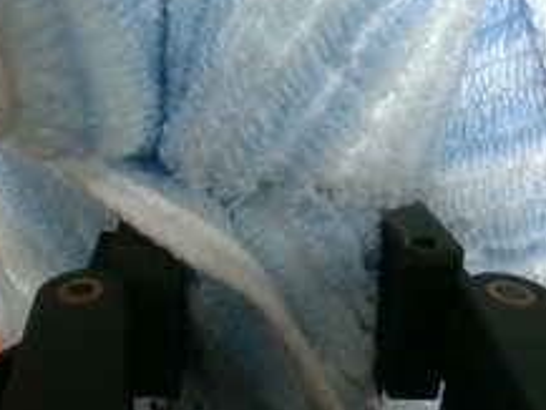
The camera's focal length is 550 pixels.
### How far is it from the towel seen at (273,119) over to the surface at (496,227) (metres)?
Close to 0.044 metres.

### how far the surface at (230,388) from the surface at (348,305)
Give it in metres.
Estimated: 0.022 metres.

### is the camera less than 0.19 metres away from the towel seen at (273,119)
yes

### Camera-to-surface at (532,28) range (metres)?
Depth: 0.091 metres.

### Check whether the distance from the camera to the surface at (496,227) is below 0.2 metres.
yes

